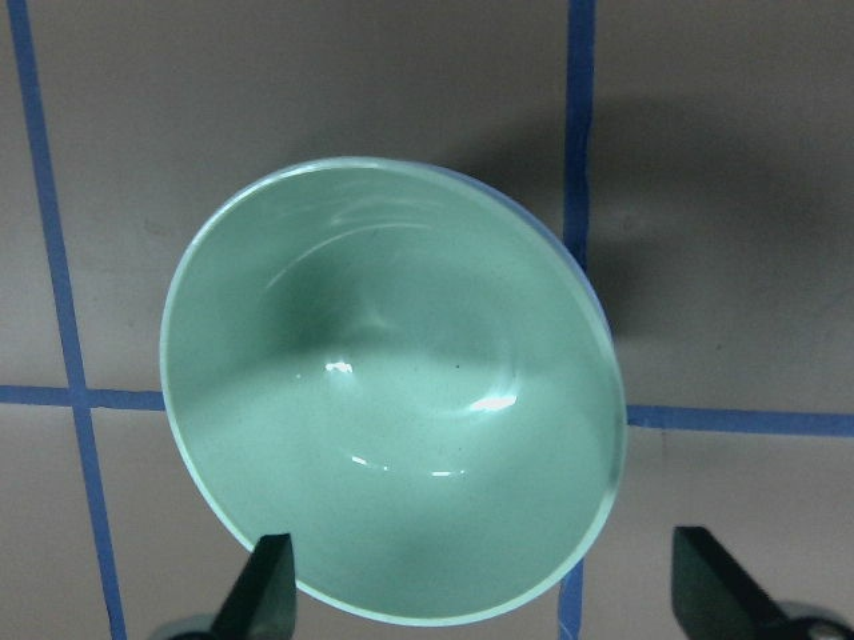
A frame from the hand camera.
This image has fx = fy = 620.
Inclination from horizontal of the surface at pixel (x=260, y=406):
63°
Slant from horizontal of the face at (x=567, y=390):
66°
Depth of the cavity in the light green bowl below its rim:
7 centimetres
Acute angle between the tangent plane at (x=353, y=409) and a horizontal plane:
28°
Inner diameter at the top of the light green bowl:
15 centimetres
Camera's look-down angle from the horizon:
74°
